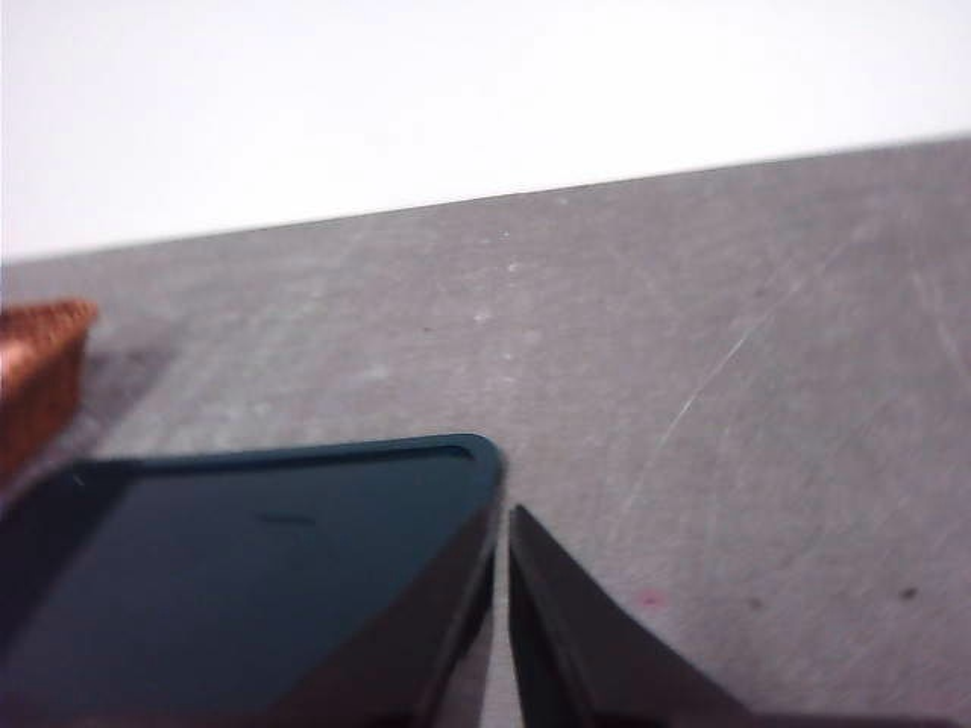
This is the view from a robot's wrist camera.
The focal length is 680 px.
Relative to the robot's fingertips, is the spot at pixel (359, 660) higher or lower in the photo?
Lower.
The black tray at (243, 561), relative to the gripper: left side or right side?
left
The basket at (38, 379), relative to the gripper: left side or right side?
left
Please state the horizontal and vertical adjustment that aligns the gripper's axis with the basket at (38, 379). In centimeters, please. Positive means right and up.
-26.6, -8.2
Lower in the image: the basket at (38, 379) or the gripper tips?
The gripper tips.
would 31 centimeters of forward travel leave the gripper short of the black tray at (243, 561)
No.
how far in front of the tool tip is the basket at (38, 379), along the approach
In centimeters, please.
26.4
